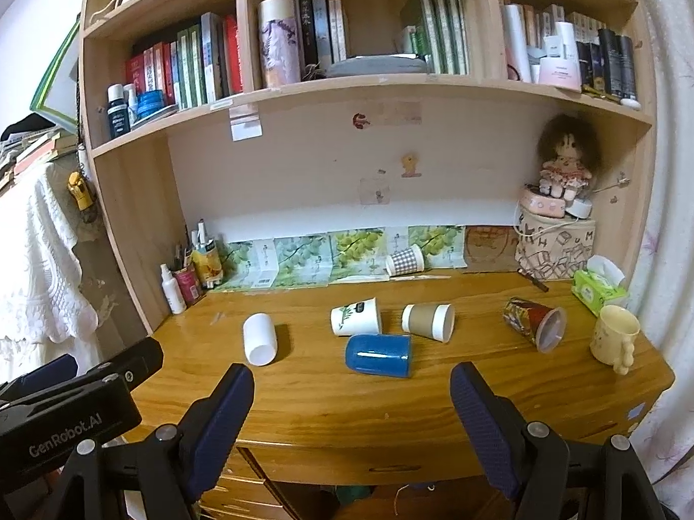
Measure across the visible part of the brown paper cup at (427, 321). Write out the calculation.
Actual span ≈ 6.0 cm
Opposite edges: (427, 337), (429, 303)
Span in the image = √((429 − 427)² + (337 − 303)²) = 34 px
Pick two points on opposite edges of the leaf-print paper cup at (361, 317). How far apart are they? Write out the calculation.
Actual span ≈ 9.0 cm
Opposite edges: (331, 323), (379, 315)
Span in the image = √((379 − 331)² + (323 − 315)²) = 49 px
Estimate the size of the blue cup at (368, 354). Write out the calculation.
Actual span ≈ 10.1 cm
Opposite edges: (345, 354), (409, 356)
Span in the image = √((409 − 345)² + (356 − 354)²) = 64 px
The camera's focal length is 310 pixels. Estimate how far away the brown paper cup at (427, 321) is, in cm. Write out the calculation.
Depth = focal length × actual span / span in the image = 310 × 6.0 / 34 = 54.7 cm
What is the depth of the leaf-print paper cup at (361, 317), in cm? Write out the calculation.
Depth = focal length × actual span / span in the image = 310 × 9.0 / 49 = 56.9 cm
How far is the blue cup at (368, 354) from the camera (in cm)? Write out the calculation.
Depth = focal length × actual span / span in the image = 310 × 10.1 / 64 = 48.9 cm
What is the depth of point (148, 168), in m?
0.626
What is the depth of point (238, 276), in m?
0.869
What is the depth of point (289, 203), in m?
0.784
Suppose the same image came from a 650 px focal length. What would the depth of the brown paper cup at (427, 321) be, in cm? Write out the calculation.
Depth = focal length × actual span / span in the image = 650 × 6.0 / 34 = 114.7 cm
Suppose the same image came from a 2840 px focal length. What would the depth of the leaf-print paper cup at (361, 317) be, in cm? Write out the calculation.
Depth = focal length × actual span / span in the image = 2840 × 9.0 / 49 = 521.6 cm
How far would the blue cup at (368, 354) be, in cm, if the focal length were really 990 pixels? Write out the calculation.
Depth = focal length × actual span / span in the image = 990 × 10.1 / 64 = 156.2 cm
